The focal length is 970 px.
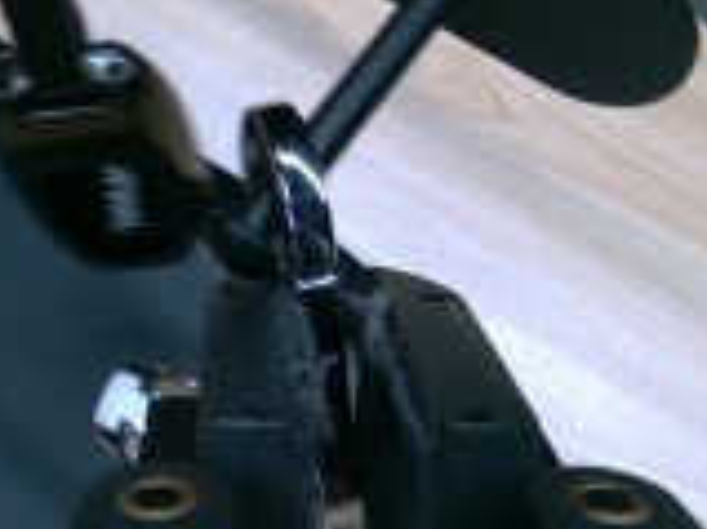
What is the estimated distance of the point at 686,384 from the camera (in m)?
0.29

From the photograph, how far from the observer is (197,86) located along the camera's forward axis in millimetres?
312

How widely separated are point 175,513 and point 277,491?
11mm

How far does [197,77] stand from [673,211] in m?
0.15

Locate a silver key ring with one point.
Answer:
(291, 202)

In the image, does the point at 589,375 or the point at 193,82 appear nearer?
the point at 589,375

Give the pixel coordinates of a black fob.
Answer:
(100, 171)

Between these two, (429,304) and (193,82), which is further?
(193,82)

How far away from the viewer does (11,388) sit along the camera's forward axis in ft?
0.89

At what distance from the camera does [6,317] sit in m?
0.28

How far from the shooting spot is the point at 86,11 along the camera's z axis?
12.50 inches

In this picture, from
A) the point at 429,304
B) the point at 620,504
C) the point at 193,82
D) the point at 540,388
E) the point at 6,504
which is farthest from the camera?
the point at 193,82

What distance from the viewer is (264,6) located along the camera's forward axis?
32.3 cm

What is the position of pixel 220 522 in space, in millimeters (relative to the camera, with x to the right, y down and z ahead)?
(-10, 19, 69)

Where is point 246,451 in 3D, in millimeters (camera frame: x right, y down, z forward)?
(-9, 15, 78)

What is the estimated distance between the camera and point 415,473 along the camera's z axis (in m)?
0.08

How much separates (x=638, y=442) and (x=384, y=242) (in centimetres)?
9.4

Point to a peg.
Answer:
[393, 28]

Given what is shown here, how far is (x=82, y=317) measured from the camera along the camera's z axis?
0.28 m

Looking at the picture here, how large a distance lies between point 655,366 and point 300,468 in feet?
0.77
